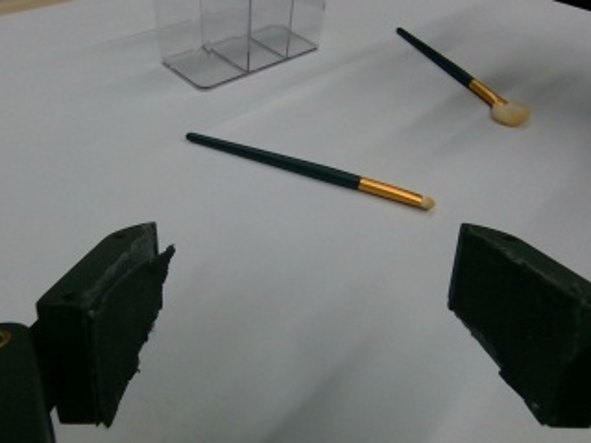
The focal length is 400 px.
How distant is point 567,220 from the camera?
9.49 inches

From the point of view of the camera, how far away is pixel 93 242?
0.190 m

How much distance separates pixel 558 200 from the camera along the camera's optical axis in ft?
0.829

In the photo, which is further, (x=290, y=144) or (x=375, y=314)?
(x=290, y=144)

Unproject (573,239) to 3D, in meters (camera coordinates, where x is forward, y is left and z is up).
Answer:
(0.232, -0.155, -0.010)

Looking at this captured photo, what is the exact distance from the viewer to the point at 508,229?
9.08 inches

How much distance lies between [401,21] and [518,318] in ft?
1.331

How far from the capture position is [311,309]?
0.181 metres

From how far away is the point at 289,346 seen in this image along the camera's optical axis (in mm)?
168

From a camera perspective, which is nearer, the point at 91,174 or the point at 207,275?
the point at 207,275

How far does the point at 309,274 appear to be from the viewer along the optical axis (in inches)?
7.63

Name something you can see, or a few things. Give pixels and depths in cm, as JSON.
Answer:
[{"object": "thin brush", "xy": [314, 172], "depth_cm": 23.8}, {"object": "organizer", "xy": [241, 35], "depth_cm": 28.2}]

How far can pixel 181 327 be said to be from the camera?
6.59 inches

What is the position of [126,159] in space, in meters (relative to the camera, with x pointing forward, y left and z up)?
(0.232, 0.100, 0.037)

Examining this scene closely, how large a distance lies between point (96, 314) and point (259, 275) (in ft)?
0.419

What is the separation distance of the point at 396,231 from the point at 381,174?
4.6 centimetres

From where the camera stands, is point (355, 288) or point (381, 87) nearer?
point (355, 288)

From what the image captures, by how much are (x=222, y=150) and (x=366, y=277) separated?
11.8cm
